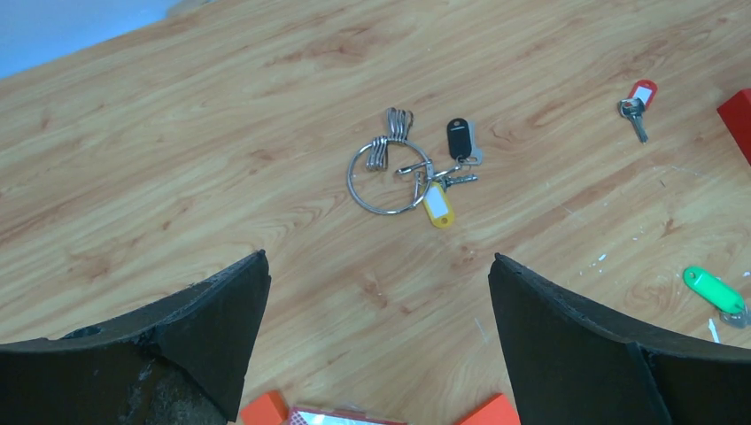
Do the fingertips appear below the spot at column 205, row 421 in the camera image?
no
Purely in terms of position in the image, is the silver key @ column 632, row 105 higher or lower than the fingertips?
higher
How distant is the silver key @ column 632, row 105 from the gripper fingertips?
39.0 centimeters
